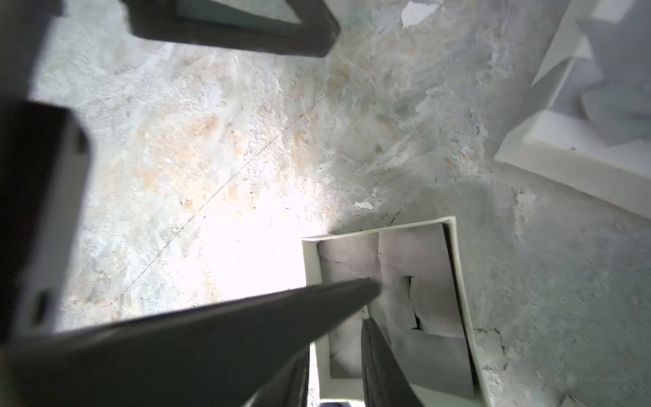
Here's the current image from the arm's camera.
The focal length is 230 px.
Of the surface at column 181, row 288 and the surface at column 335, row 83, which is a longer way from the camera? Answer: The surface at column 181, row 288.
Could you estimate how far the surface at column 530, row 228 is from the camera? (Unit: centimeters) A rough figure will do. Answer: 12 centimeters.
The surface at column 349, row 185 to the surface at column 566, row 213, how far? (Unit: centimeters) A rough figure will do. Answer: 11 centimeters.
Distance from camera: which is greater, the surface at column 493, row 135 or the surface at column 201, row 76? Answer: The surface at column 201, row 76.
